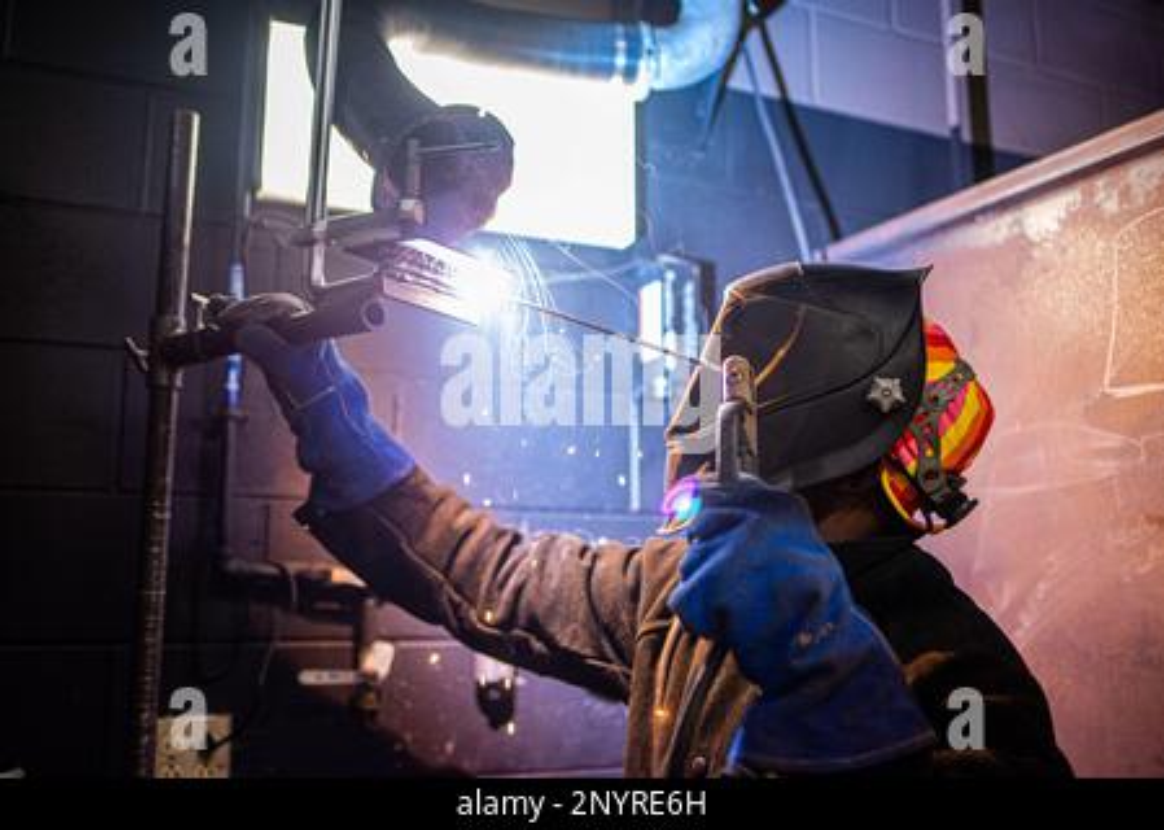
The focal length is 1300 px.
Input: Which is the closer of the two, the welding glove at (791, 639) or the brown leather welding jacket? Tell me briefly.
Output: The welding glove, it seems.
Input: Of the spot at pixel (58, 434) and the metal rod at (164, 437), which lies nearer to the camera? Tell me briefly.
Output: The metal rod at (164, 437), I think.
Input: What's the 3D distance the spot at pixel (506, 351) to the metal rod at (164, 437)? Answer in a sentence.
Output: My estimate is 0.64 meters.
